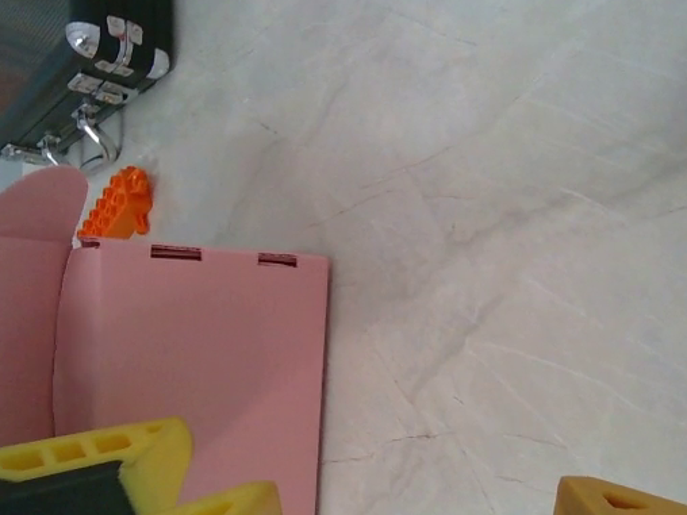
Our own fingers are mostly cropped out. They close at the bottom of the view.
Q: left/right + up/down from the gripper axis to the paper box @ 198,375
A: 8.9cm left; 4.9cm down
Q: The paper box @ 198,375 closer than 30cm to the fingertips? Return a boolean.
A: True
